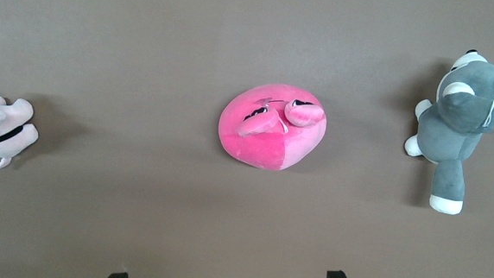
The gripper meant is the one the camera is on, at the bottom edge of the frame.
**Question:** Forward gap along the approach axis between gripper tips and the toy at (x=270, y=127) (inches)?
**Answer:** 13 inches.

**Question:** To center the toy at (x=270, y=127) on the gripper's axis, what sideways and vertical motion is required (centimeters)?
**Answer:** 4 centimeters right and 6 centimeters up.

